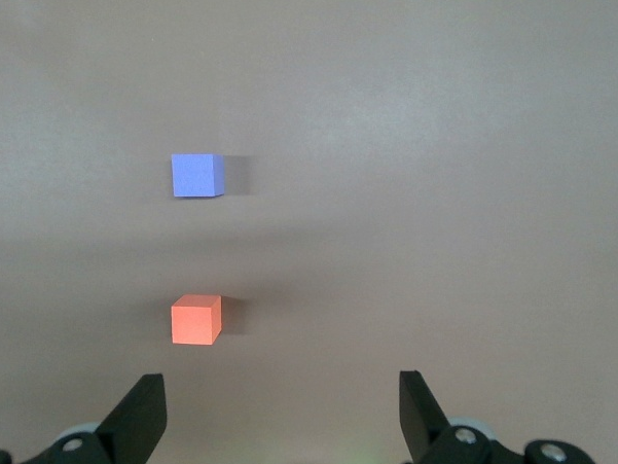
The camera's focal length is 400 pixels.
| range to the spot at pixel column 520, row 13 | 22.6 inches. |
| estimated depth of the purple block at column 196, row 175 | 22.4 inches. |
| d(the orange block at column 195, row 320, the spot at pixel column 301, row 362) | 7.7 inches. |
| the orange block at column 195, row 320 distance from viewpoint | 23.9 inches. |
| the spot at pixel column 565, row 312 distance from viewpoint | 25.4 inches. |
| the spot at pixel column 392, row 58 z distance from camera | 23.3 inches. |
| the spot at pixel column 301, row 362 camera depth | 26.6 inches. |
